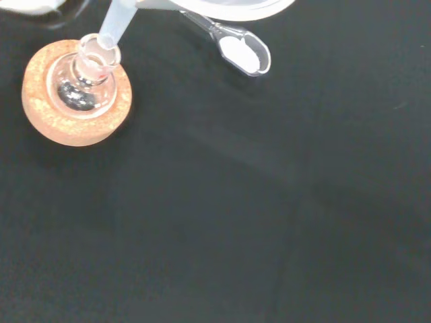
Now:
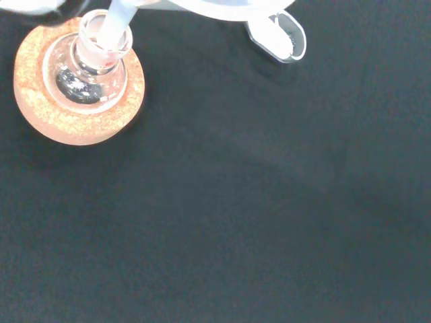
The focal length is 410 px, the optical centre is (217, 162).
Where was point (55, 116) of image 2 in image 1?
[58, 120]
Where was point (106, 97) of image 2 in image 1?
[99, 104]
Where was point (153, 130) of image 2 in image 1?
[140, 134]
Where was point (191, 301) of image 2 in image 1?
[176, 280]
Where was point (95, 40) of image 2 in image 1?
[90, 58]
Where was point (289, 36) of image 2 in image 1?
[256, 53]
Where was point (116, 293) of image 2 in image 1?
[111, 271]
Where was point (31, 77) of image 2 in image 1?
[37, 88]
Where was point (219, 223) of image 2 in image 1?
[199, 212]
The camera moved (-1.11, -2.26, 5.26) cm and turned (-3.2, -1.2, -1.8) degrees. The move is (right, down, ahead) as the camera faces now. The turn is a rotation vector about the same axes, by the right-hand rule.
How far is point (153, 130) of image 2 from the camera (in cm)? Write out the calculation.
Same point in image 1: (140, 134)
Lens distortion: small
Corrected for the turn = (140, 134) rotated by (3.2, 1.2, 1.8) degrees = (150, 109)
Parallax in y = 109 - 130 = -21 px
Pixels from centre = 109 - 162 = -53 px
Depth = (focal length * move down - pixels from centre * move ahead) / parallax = (410 * (-2.26) - (-53) * 5.26) / (-21) = (-926.6 - (-278.78)) / (-21) = -647.82 / (-21) = 30.8 cm
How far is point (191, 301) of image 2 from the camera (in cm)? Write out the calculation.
Same point in image 1: (176, 280)
Lens distortion: small
Corrected for the turn = (176, 280) rotated by (3.2, 1.2, 1.8) degrees = (182, 254)
Parallax in y = 254 - 301 = -47 px
Pixels from centre = 254 - 162 = 92 px
Depth = (focal length * move down - pixels from centre * move ahead) / parallax = (410 * (-2.26) - 92 * 5.26) / (-47) = (-926.6 - 483.92) / (-47) = -1410.52 / (-47) = 30.0 cm
